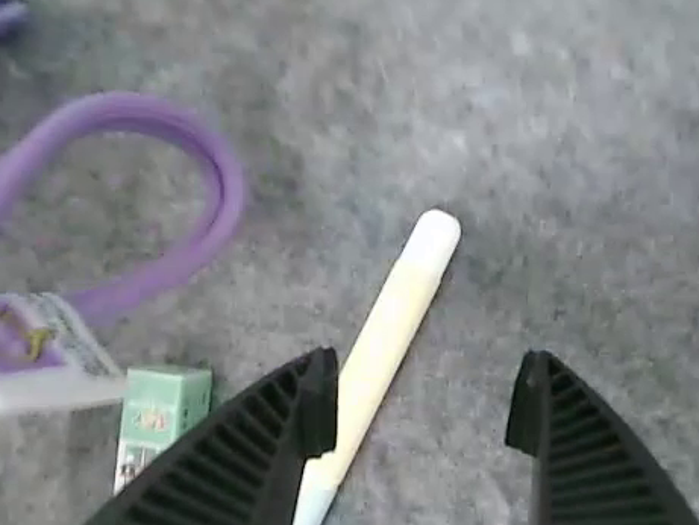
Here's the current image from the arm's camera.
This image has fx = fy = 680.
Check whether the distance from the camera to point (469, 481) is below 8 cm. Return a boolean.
false
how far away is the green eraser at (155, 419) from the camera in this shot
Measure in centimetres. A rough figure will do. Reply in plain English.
Close to 17 cm.
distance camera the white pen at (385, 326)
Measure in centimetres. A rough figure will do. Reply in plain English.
It's about 16 cm away.
